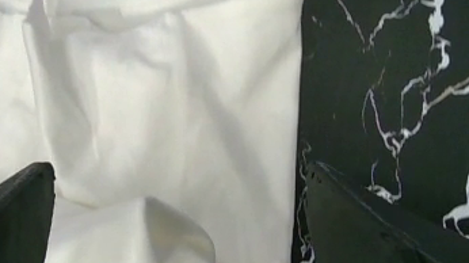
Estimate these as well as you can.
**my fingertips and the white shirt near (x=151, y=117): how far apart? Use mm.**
Measured at the fingertips, my distance to the white shirt near (x=151, y=117) is 160 millimetres.

